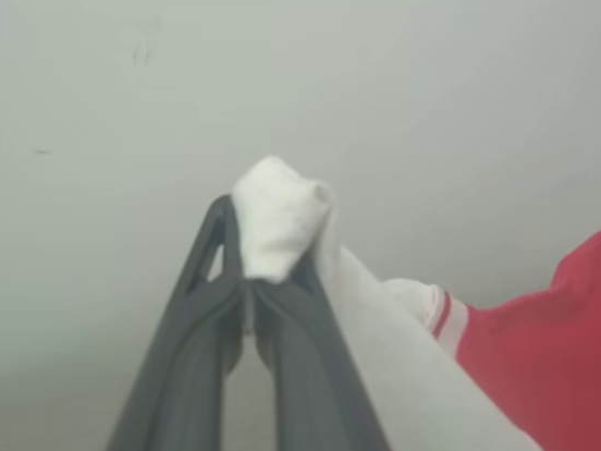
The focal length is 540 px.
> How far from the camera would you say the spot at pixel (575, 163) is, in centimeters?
Approx. 68.2 cm
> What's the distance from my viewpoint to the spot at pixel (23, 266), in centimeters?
Approx. 56.2 cm
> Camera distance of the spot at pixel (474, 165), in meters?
Approx. 0.648 m
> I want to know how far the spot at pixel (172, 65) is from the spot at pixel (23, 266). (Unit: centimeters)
Approx. 27.0 cm
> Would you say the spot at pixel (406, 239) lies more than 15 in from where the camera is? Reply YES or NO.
YES
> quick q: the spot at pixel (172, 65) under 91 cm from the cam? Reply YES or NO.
YES
